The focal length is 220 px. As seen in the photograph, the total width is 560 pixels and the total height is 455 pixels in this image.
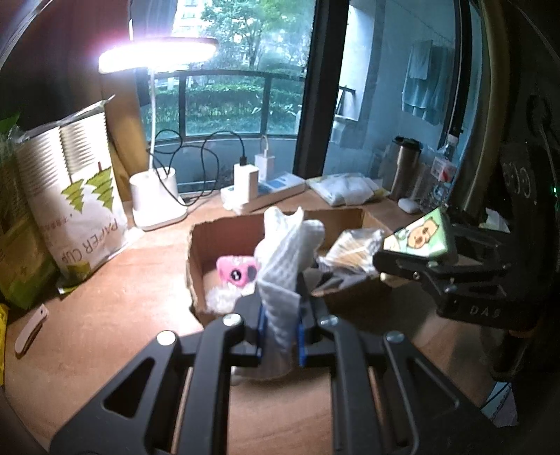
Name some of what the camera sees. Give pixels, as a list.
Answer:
- white foam net sleeve (285, 259)
- cardboard box (196, 280)

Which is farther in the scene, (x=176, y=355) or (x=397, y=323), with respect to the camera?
(x=397, y=323)

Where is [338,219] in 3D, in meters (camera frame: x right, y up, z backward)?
(0.092, 0.010, -0.318)

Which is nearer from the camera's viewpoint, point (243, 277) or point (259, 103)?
point (243, 277)

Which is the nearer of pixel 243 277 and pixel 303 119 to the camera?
pixel 243 277

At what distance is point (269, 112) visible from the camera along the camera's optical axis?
1.742ft

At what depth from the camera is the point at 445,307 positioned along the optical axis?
3.36 inches

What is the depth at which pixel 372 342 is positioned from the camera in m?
0.07

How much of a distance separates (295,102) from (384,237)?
0.47 metres

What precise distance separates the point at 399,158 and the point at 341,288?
441 millimetres

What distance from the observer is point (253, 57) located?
42.0cm

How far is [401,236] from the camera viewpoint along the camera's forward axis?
0.533 ft

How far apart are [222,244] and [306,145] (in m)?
0.42

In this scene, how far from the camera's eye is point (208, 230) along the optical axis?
25.9 centimetres

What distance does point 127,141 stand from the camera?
0.987 ft

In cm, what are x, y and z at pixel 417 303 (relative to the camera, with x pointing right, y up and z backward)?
(20.7, -11.5, -25.6)

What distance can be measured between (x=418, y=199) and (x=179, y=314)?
2.035 feet

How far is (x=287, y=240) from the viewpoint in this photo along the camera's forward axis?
0.396ft
